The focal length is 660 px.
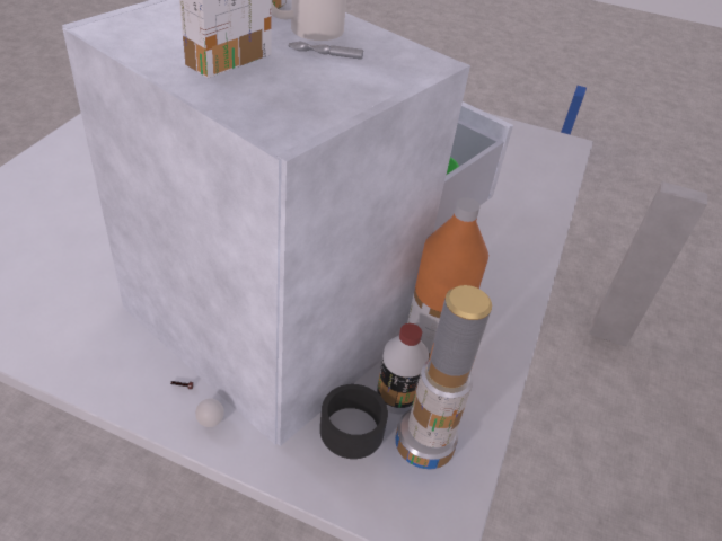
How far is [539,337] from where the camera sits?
2345mm

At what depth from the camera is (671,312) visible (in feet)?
8.212

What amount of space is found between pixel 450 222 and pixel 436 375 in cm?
20.0

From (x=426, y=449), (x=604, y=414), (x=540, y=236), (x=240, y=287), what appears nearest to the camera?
(x=240, y=287)

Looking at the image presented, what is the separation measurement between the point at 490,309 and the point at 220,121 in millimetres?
356

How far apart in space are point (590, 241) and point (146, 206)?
7.508 feet

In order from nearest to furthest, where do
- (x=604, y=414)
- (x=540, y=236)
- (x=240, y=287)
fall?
(x=240, y=287) → (x=540, y=236) → (x=604, y=414)

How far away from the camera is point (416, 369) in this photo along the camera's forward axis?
35.87 inches

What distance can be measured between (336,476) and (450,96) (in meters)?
0.515

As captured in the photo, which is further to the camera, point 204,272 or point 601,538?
point 601,538

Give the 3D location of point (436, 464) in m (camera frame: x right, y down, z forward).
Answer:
(0.102, 0.265, 0.906)

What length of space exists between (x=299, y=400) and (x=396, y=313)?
0.677 ft

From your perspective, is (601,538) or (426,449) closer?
(426,449)

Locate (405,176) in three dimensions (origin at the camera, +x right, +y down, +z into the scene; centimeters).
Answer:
(5.3, -11.2, 79.0)

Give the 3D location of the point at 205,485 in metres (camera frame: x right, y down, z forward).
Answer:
(-0.429, 0.595, 1.811)

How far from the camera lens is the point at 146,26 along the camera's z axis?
0.776 m

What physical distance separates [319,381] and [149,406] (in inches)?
10.08

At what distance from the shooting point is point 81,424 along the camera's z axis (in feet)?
6.260

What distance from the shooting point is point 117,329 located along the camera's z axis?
1041 millimetres

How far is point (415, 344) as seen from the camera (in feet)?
2.948

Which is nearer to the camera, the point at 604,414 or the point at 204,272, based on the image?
the point at 204,272

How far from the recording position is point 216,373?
941 mm

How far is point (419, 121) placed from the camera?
746 mm
